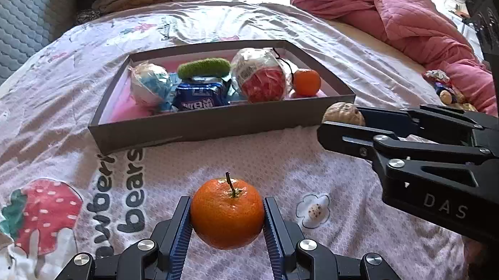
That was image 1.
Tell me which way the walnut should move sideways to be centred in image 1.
left
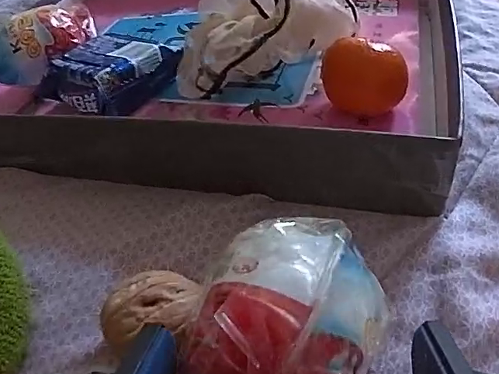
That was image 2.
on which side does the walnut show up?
left
